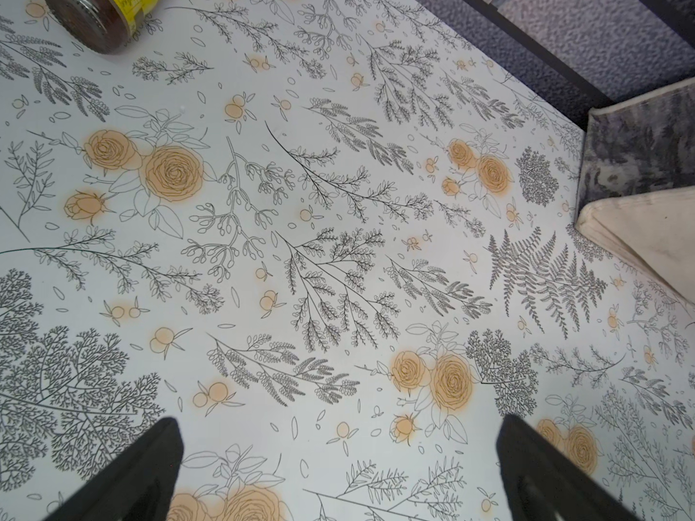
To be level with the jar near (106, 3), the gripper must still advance 17.7 centimeters.
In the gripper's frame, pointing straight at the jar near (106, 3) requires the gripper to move up.
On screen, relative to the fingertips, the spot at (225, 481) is lower.
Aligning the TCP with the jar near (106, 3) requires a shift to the left.
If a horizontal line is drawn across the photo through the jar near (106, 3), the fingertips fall below it.
